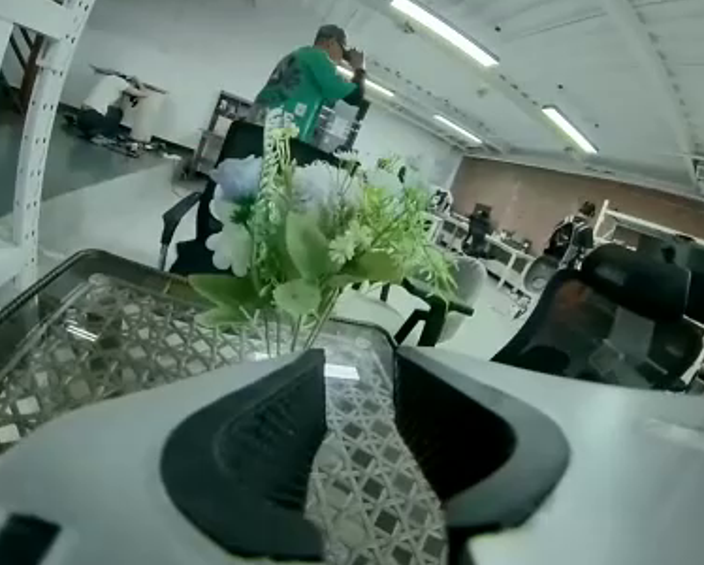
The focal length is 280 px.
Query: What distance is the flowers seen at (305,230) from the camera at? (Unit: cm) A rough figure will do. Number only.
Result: 17
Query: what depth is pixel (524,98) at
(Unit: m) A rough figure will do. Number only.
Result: 3.00
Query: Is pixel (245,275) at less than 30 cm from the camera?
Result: Yes
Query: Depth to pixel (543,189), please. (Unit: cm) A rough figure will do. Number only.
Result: 449
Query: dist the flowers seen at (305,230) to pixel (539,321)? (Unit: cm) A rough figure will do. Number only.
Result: 99
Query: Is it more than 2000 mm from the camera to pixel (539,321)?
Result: No
